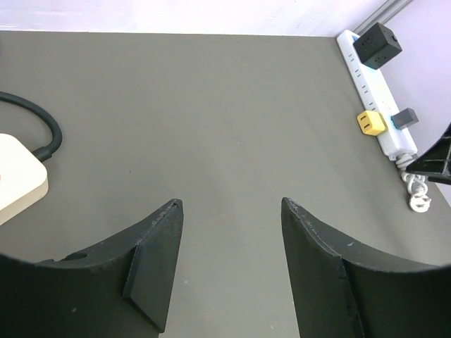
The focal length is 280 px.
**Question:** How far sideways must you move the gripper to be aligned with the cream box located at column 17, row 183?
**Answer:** Looks like 14.3 cm left.

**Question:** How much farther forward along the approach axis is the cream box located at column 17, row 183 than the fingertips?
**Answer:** 3.1 cm more.

